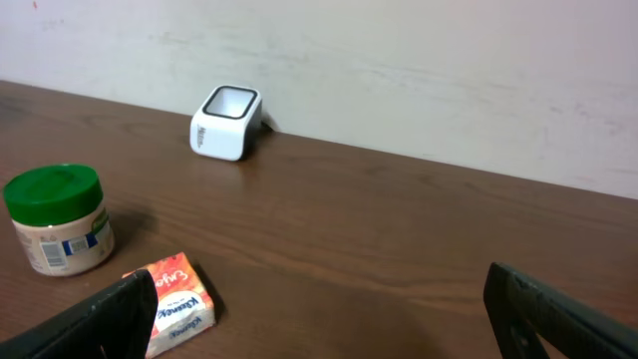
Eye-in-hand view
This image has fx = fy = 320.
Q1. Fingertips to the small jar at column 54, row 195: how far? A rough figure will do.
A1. 0.26 m.

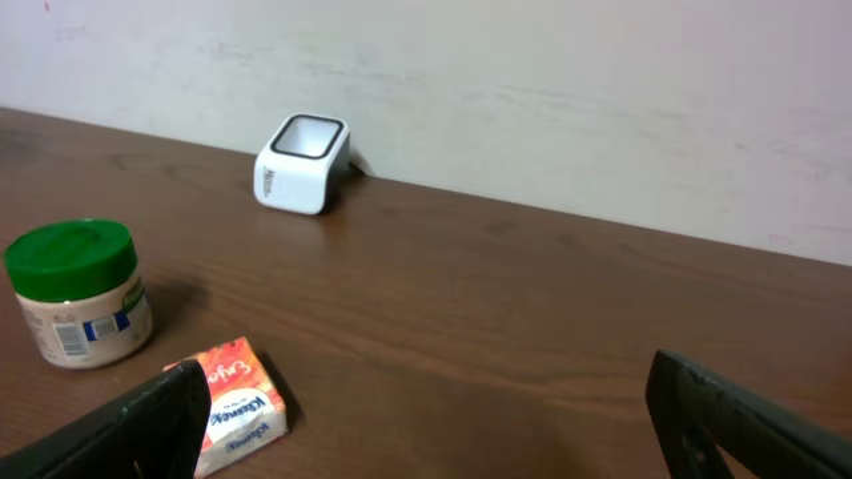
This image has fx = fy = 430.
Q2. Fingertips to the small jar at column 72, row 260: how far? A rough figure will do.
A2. 0.27 m.

